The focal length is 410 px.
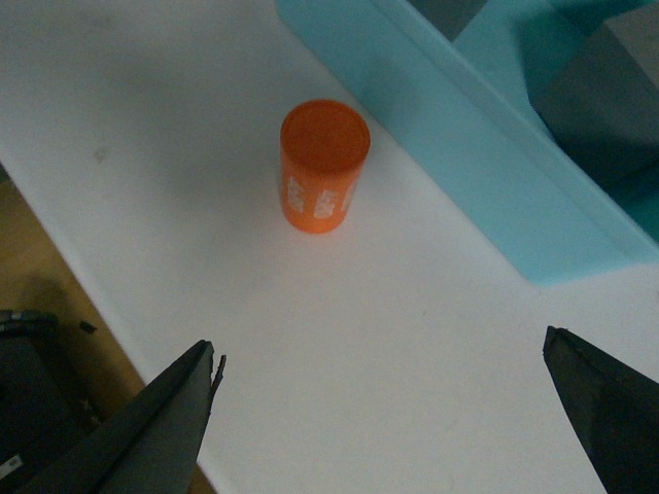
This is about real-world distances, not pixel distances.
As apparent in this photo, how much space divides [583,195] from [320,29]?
201mm

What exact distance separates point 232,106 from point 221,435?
22.2cm

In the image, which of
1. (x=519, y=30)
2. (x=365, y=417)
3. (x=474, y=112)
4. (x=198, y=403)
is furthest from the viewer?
(x=519, y=30)

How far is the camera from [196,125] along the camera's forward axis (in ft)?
0.952

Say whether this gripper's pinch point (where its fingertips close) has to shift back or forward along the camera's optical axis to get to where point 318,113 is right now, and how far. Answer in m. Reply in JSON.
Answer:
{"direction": "forward", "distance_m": 0.115}

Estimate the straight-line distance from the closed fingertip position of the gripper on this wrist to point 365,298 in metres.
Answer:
0.172

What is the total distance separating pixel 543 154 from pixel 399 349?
0.463ft

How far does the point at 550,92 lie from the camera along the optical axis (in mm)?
293

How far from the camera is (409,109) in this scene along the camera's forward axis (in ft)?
0.870

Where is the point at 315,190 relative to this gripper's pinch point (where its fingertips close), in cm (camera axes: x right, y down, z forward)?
(-1.5, -5.5, 11.6)

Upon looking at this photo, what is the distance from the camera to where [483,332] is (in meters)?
0.274

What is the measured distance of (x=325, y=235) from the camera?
28.2 cm

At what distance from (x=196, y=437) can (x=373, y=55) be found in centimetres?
24.1

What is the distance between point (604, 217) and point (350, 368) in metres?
0.161

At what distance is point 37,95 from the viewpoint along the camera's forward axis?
27.8cm

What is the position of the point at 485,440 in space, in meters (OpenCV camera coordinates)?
(0.097, 0.117, 0.253)

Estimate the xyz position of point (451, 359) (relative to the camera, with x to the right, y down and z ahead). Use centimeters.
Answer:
(7.9, 7.0, 26.6)

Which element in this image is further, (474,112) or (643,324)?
(643,324)

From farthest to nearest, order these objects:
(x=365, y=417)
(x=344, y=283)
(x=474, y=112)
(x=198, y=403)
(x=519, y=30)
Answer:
(x=519, y=30), (x=344, y=283), (x=365, y=417), (x=474, y=112), (x=198, y=403)

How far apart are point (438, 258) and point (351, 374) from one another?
0.100 meters

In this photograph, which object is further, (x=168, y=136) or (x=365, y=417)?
(x=168, y=136)

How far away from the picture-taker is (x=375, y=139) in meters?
0.308

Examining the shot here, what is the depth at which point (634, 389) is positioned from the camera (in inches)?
2.96

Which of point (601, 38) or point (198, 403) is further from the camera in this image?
point (601, 38)

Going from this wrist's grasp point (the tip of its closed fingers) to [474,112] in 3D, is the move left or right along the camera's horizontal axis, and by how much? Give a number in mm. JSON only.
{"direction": "right", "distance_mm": 70}

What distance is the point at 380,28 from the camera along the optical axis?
0.235 meters

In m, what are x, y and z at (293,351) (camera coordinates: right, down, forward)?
(-0.022, 0.062, 0.255)
